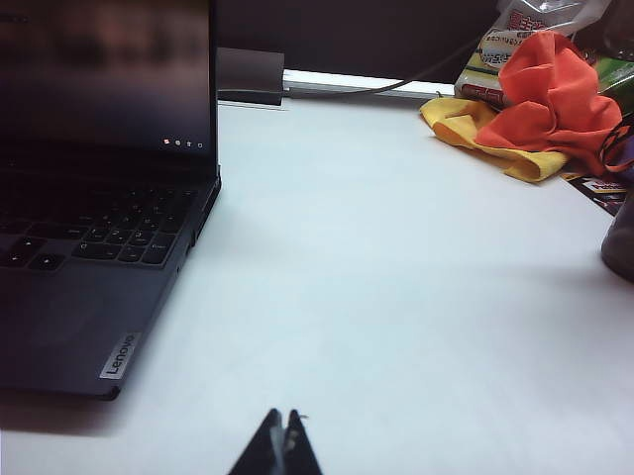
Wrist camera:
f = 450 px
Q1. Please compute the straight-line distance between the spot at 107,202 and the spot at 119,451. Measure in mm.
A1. 211

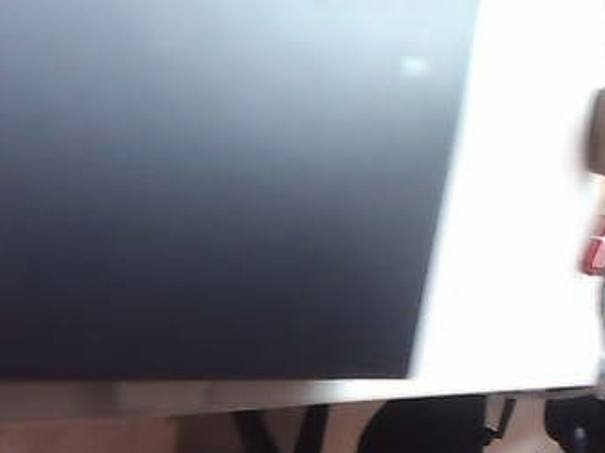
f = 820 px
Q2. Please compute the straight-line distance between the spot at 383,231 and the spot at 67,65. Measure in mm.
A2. 125

